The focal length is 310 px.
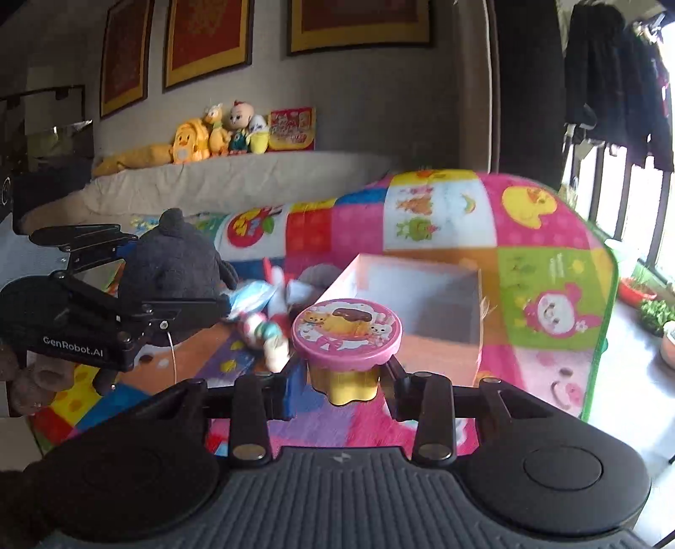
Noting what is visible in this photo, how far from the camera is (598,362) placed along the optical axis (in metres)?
0.347

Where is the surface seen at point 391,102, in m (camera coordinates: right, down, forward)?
(0.219, -0.798, 1.203)

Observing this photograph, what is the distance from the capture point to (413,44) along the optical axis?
1.054m

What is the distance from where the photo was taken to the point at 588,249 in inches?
17.56

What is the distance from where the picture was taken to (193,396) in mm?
79

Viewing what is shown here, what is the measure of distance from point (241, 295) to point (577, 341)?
1.705 feet

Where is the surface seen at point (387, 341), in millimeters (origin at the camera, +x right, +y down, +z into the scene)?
(18, 22, 121)

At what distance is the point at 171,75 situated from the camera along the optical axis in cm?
143.6

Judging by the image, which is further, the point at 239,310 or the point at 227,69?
the point at 227,69

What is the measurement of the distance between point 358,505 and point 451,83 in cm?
144.8

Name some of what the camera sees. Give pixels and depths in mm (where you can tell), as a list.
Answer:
- patchwork play mat (527, 237): 486 mm
- open pink cardboard box (422, 296): 502 mm
- brown plush (168, 264)
- pink cartoon lid (346, 330): 129 mm
- beige sofa (236, 178): 1337 mm

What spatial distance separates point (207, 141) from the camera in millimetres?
1497

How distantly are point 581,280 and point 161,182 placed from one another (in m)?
1.880

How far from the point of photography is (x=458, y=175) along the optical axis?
2.047 ft

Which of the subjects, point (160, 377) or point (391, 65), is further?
point (391, 65)

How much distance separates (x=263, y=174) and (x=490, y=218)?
1052 mm

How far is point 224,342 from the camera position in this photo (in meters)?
0.420

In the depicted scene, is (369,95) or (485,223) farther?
(369,95)
